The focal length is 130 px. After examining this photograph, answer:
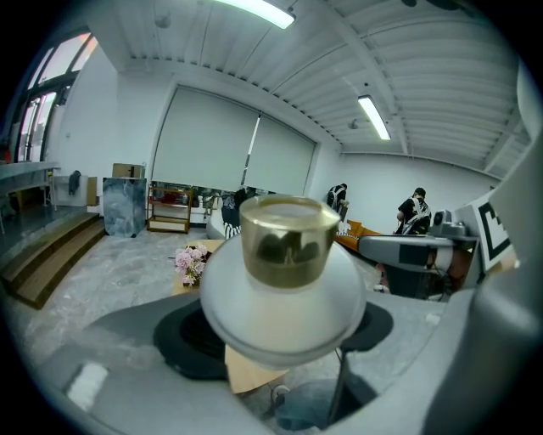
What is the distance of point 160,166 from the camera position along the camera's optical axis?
5.378 ft

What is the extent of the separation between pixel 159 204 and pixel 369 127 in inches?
162.46

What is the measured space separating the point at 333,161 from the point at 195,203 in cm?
356.8

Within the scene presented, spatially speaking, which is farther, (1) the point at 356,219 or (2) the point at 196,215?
(1) the point at 356,219

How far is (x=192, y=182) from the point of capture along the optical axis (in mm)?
2003

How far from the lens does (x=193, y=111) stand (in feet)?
5.172

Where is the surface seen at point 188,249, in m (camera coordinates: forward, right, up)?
(0.447, -0.340, -0.114)

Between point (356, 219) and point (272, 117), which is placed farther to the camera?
point (356, 219)

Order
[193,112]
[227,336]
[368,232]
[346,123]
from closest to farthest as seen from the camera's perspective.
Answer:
[227,336], [193,112], [346,123], [368,232]

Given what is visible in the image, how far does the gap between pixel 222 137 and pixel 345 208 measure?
3.273 meters

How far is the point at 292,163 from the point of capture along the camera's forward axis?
113.04 inches

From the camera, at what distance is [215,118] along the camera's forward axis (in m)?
1.813

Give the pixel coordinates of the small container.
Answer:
[284, 292]

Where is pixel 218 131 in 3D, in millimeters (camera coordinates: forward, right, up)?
(1922, -1009, 1606)

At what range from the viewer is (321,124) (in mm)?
2530

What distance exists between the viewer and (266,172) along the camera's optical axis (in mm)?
2653

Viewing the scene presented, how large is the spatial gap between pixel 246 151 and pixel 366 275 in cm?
317.0

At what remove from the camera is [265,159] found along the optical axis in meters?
2.545

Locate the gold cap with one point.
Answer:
(288, 240)
